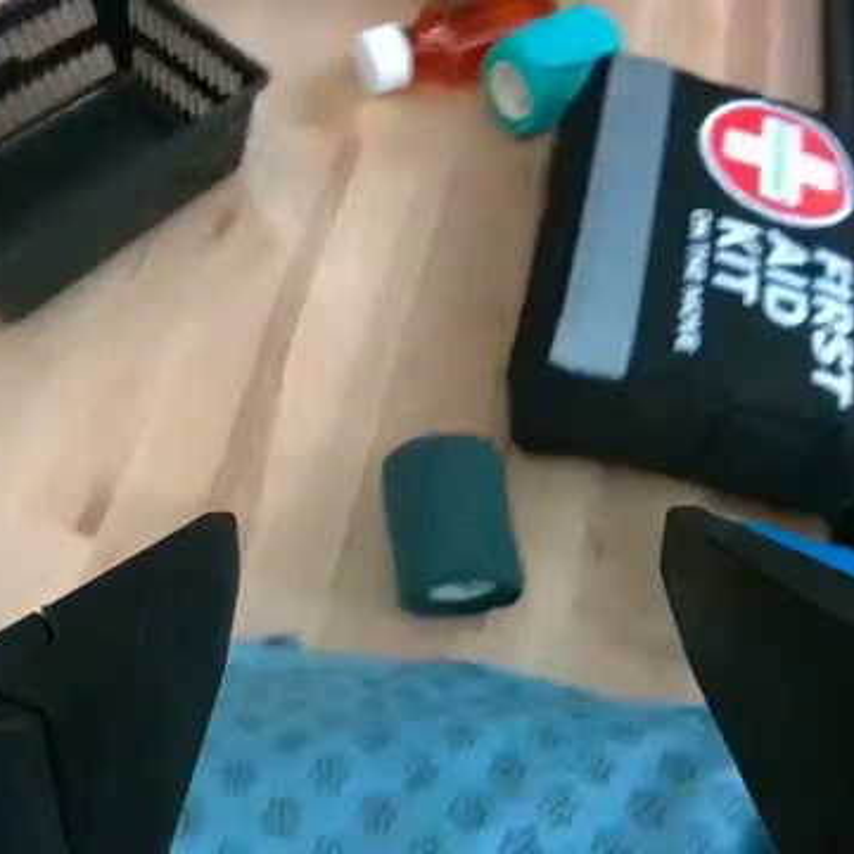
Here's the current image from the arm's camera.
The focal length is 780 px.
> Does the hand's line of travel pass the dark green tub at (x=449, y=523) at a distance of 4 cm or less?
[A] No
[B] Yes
A
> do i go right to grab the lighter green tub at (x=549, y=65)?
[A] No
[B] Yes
B
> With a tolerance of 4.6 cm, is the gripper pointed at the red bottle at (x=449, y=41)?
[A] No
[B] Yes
A
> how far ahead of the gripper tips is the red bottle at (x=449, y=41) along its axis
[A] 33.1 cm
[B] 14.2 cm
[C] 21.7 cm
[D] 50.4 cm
A
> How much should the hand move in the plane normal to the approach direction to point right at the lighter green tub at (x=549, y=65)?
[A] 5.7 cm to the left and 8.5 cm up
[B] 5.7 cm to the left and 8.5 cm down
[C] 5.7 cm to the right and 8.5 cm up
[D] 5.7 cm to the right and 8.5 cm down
C
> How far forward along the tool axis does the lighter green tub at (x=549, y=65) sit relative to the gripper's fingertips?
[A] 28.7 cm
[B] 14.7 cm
A
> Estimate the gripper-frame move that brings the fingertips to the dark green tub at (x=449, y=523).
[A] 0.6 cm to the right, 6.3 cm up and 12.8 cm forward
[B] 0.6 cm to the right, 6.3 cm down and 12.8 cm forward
B
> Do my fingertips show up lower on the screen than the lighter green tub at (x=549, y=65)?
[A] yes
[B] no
A
